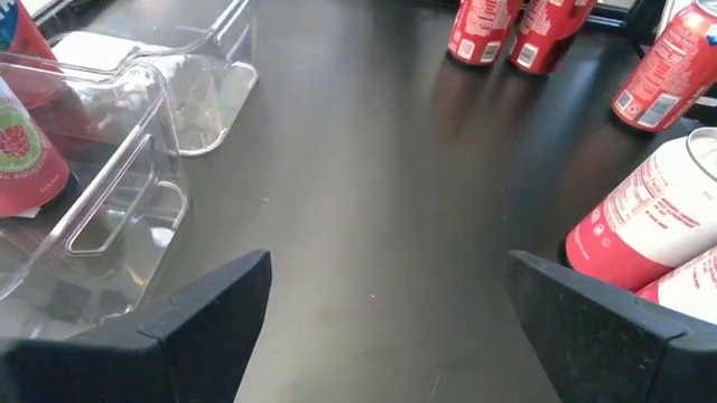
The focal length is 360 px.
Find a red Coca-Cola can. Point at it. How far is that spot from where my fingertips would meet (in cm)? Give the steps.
Where the fingertips would meet: at (395, 270), depth ≈ 11.0 cm
Red Coca-Cola can: at (478, 43), depth ≈ 41.0 cm
Ahead = object depth − fingertip depth = 41.0 − 11.0 = 30.0 cm
Right of the fingertips ≈ 12.3 cm
Down from the fingertips ≈ -20.5 cm
Straight-line distance = √(ahead² + right² + down²) = √(30.0² + 12.3² + (-20.5)²) = 38.4 cm
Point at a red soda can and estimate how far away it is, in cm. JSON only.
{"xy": [553, 18], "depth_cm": 38.3}
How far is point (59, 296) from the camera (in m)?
0.177
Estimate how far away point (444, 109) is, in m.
0.389
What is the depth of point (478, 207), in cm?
31.4
